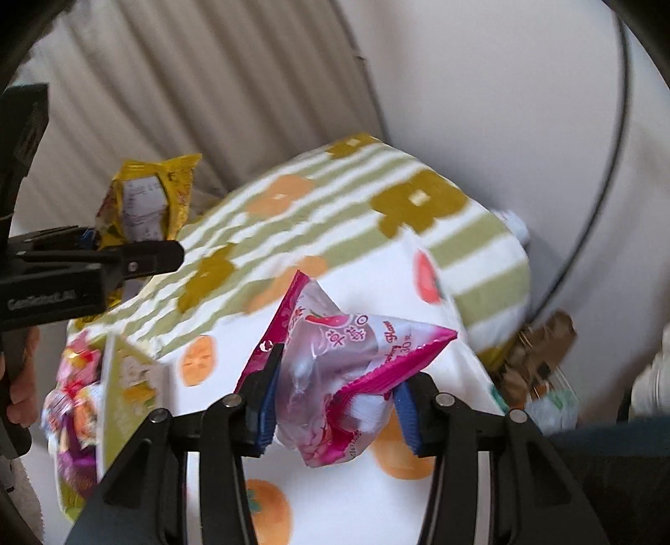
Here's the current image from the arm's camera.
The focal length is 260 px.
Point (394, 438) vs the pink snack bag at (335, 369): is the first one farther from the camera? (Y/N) Y
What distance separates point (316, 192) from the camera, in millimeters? 875
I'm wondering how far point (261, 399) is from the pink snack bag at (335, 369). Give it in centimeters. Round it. 3
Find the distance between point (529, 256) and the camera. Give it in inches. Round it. 25
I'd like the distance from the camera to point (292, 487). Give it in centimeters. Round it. 21
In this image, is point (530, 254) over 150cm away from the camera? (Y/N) N
